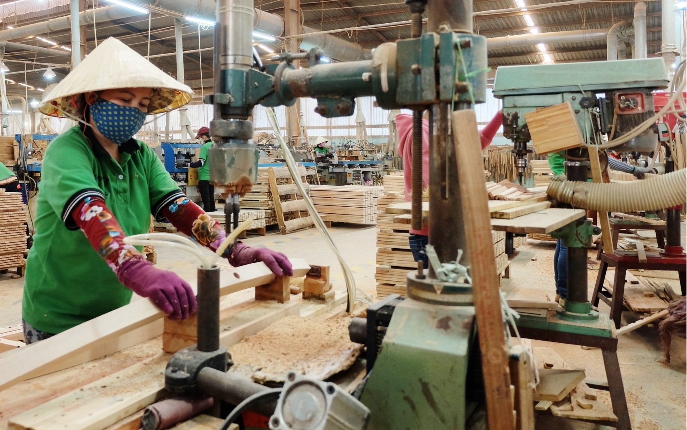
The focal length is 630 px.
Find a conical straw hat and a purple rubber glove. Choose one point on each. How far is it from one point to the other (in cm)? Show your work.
Conical straw hat: pixel (115, 75), depth ≈ 185.9 cm
Purple rubber glove: pixel (158, 287), depth ≈ 161.3 cm
Difference across the image ≈ 62.3 cm
Depth difference = 185.9 - 161.3 = 24.6 cm
Total distance = √(difference across the image² + depth difference²) = √(62.3² + 24.6²) = 67.0 cm
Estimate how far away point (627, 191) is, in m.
2.067
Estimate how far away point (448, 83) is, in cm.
140.1
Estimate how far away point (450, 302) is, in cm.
143.2
